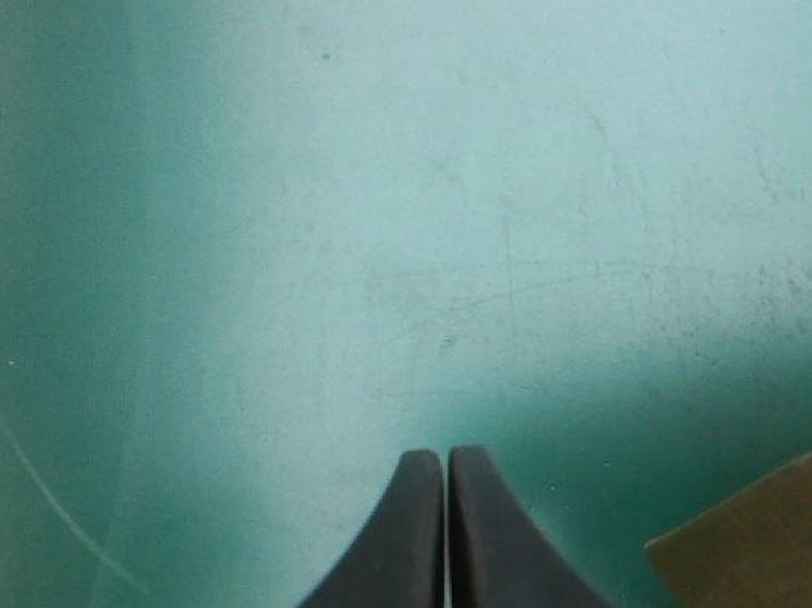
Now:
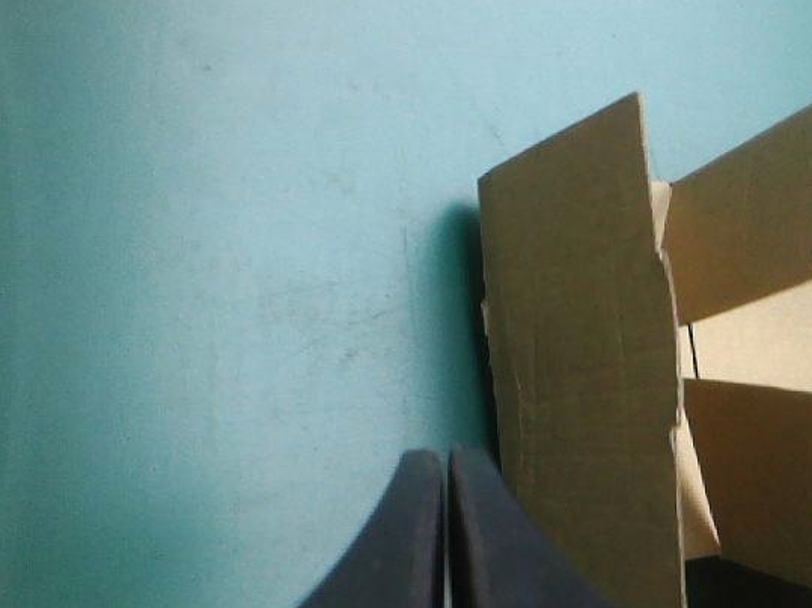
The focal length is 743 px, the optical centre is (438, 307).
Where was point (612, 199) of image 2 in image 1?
moved
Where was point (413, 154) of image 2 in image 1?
[518, 145]
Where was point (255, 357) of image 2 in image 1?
[361, 338]
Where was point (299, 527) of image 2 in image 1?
hidden
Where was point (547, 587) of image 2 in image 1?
on the gripper
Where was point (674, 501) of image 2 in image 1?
moved
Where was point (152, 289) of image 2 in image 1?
[269, 268]
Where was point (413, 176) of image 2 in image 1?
[517, 167]
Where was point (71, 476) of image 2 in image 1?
[191, 441]
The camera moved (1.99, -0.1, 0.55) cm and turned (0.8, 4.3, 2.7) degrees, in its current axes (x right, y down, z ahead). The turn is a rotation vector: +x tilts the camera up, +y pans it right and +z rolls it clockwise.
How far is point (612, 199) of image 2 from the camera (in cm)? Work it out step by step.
Same point in image 1: it moved, so can't triangulate
Estimated depth ≈ 26.5 cm
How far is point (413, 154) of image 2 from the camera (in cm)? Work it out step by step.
Same point in image 1: (518, 145)
Lens distortion: small
Without the rotation = (518, 145) rotated by (-0.8, -4.3, -2.7) degrees = (454, 154)
Parallax in x = 454 − 413 = 41 px
Pixels from centre = 454 − 438 = 16 px
Depth = (focal length × move right − pixels from centre × move ahead) ÷ parallax = (743 × 1.99 − 16 × 0.55) ÷ 41 = (1478.57 − 8.8) ÷ 41 = 1469.77 ÷ 41 = 35.8 cm
